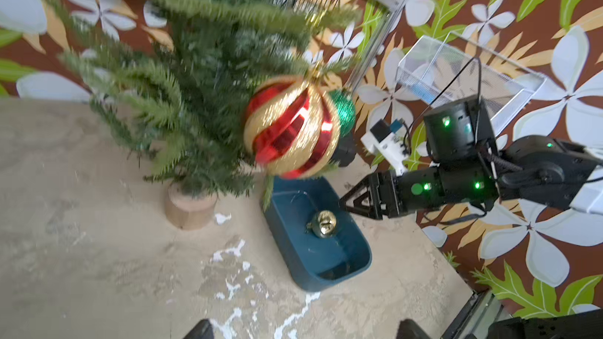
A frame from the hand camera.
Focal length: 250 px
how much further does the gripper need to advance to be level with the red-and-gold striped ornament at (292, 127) 4.3 in.
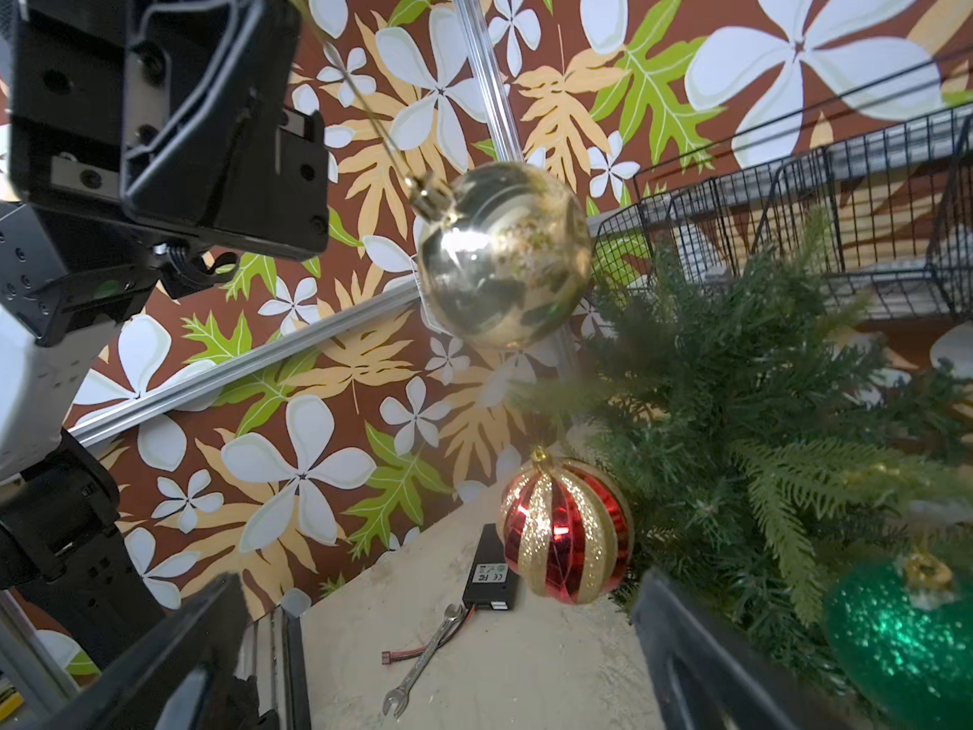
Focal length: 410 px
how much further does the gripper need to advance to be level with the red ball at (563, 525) 3.6 in.
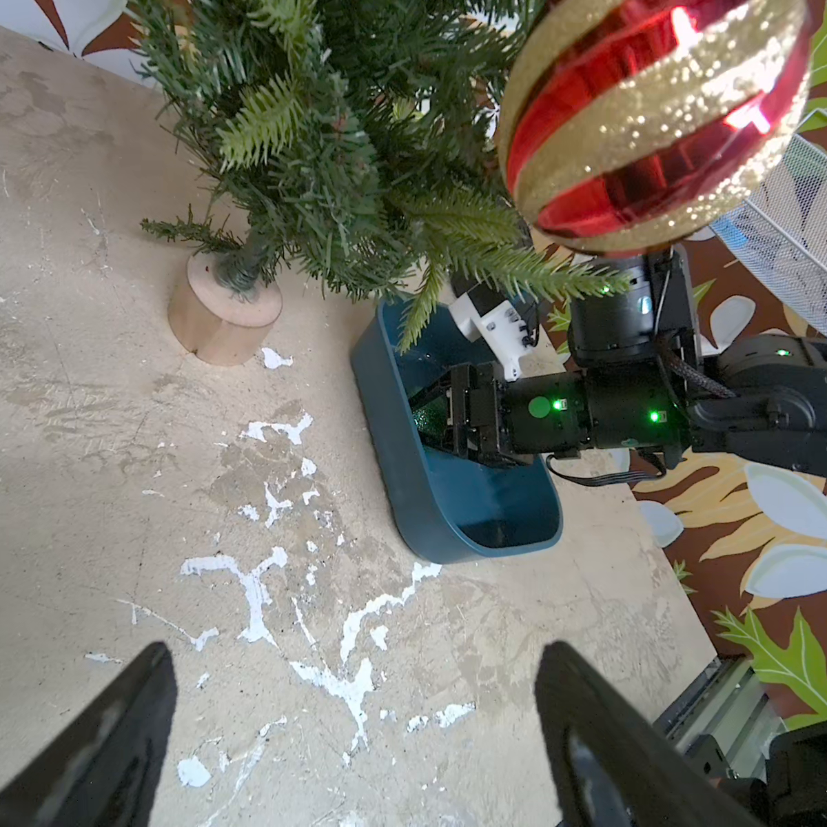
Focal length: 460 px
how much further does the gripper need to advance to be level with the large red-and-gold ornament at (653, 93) 2.7 in.
